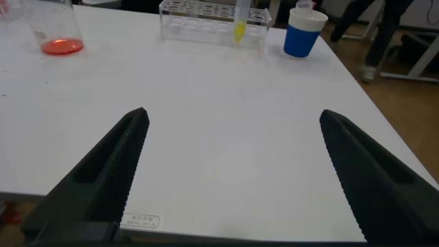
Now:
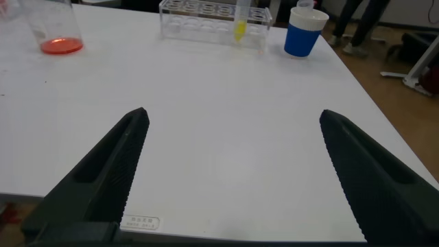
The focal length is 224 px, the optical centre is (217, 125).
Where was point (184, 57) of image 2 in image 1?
[184, 58]
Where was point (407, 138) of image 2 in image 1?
[407, 139]
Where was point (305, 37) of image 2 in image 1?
[304, 38]
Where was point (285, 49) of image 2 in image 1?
[284, 50]
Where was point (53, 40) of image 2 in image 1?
[54, 41]
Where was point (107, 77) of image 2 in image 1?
[107, 78]
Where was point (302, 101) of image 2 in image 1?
[301, 102]
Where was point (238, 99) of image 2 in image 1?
[237, 99]
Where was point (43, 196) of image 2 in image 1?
[44, 195]
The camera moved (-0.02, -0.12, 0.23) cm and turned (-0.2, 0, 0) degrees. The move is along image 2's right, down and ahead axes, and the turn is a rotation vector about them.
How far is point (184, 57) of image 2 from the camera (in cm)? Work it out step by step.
Same point in image 1: (184, 58)
Lens distortion: small
With the camera's turn undone = (184, 58) rotated by (0.2, 0, 0) degrees = (184, 57)
Parallax in x = 184 − 184 = 0 px, too small to triangulate
Depth by eye ≈ 45.2 cm
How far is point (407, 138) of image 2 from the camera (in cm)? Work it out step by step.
Same point in image 1: (407, 139)
Lens distortion: small
With the camera's turn undone = (407, 139) rotated by (0.2, 0, 0) degrees = (407, 138)
Parallax in x = 407 − 407 = 0 px, too small to triangulate
Depth by eye ≈ 147.1 cm
